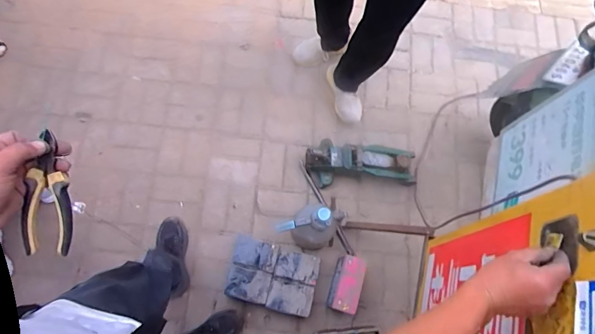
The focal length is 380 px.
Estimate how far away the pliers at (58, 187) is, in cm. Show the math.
Opposite edges: (57, 141), (57, 253)
Physical span across the line of sight: about 13.9 cm
Span in pixels = 253 - 141 = 112 px
Distance from the camera = focal length * physical span / span in pixels = 380 * 13.9 / 112 = 47.2 cm
